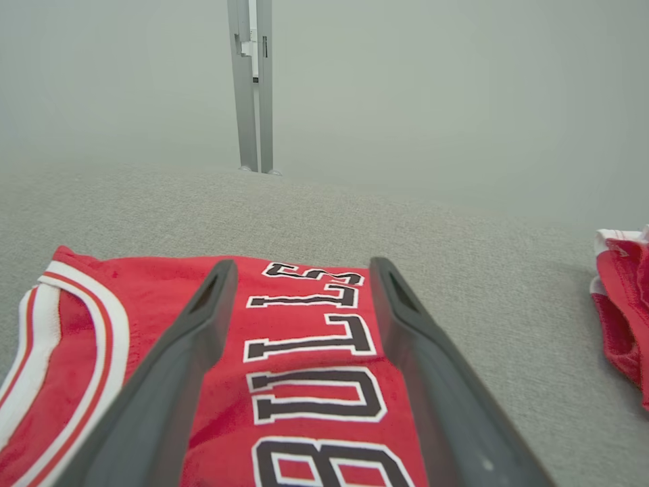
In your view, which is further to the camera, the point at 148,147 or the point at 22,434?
the point at 148,147

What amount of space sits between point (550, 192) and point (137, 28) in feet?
2.858

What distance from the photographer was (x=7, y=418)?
0.457 ft

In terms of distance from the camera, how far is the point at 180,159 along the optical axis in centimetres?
77.8

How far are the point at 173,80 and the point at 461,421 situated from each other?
80.3 cm

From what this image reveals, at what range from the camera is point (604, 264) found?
276mm

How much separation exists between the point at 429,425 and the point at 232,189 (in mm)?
358

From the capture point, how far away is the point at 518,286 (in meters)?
0.286

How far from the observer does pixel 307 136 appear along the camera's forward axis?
0.698m

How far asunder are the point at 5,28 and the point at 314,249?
0.973 metres

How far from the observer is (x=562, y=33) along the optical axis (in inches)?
20.76

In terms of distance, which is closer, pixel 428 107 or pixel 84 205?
pixel 84 205

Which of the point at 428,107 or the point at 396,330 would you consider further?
the point at 428,107

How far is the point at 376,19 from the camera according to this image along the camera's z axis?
0.562 m

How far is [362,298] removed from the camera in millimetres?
202

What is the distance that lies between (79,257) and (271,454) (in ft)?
0.624

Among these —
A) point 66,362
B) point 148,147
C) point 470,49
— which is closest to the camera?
point 66,362

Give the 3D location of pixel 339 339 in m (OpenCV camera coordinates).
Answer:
(0.007, 0.048, 0.168)

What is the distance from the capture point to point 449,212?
395 millimetres

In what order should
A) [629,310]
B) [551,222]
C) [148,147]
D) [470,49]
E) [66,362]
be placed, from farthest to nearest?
[148,147] > [470,49] > [551,222] > [629,310] > [66,362]

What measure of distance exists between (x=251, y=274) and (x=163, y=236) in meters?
0.137

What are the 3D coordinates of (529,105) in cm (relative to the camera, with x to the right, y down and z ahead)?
(34.3, -23.2, 59.0)

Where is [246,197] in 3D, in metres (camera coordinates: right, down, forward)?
(-0.089, -0.051, 0.368)
